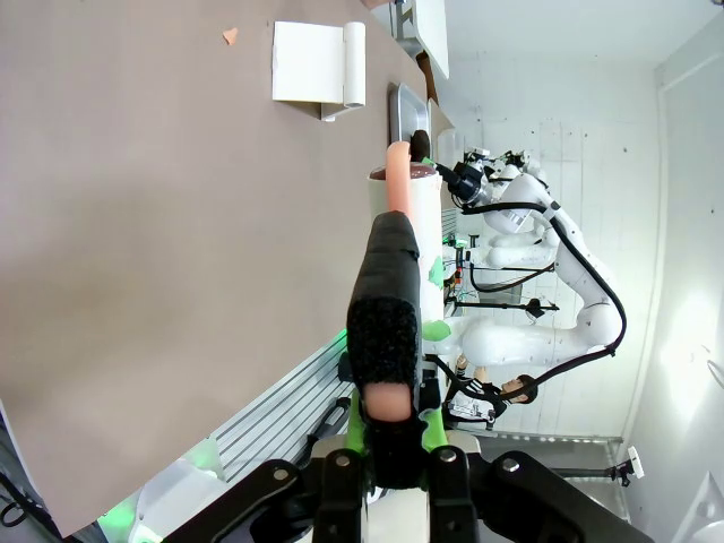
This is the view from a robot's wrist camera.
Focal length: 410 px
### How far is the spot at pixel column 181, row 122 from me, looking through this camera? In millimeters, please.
Around 310 millimeters

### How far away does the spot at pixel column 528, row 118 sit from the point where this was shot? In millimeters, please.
Around 3263 millimeters

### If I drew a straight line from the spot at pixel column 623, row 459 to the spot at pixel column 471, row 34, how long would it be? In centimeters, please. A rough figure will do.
Around 426 centimeters

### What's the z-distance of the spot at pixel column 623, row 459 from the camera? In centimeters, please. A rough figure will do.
Around 324 centimeters

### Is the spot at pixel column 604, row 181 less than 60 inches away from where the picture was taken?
No

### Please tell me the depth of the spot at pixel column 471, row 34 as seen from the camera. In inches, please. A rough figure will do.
Around 117 inches

